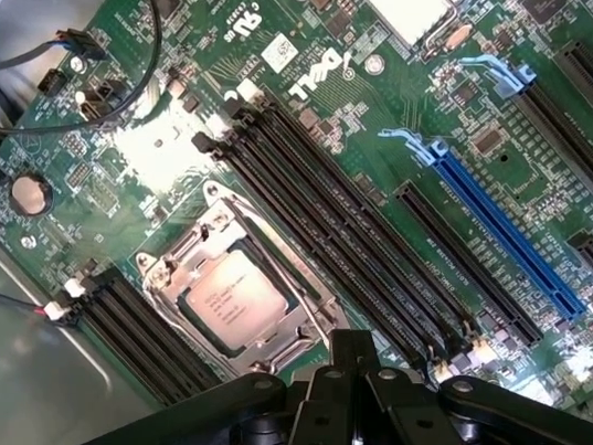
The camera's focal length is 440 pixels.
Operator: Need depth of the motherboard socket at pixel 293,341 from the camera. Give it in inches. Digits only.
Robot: 8.4
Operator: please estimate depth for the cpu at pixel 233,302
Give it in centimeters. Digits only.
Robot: 21.5
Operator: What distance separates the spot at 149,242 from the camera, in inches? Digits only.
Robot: 8.9
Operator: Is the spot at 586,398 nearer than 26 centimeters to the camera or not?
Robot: yes
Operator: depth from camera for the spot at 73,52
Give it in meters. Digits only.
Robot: 0.198
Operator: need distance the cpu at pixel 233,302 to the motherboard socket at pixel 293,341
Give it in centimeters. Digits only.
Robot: 3.5
